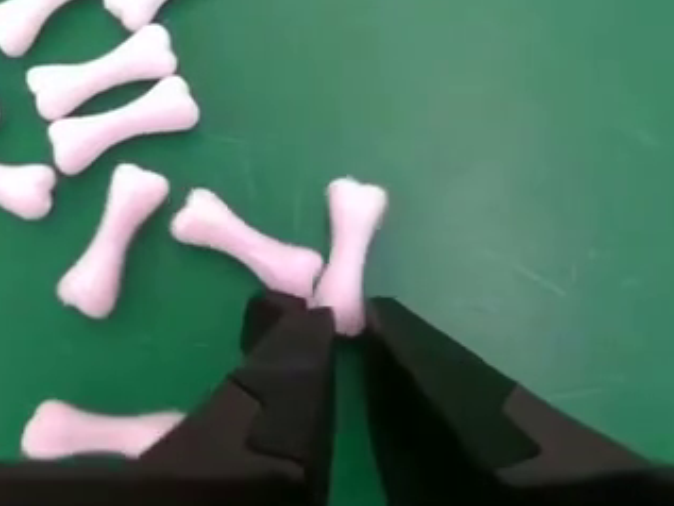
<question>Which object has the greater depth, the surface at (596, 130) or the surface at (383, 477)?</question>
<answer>The surface at (596, 130).</answer>
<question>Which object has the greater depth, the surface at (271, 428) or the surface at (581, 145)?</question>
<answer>The surface at (581, 145).</answer>
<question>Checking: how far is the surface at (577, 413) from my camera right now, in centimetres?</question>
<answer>Roughly 11.1 cm.</answer>
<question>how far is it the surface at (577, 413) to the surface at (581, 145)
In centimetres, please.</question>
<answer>Roughly 4.3 cm.</answer>
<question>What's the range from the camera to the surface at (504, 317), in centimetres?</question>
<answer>Roughly 11.2 cm.</answer>
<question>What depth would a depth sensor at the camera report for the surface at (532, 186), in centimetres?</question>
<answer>Roughly 11.6 cm.</answer>
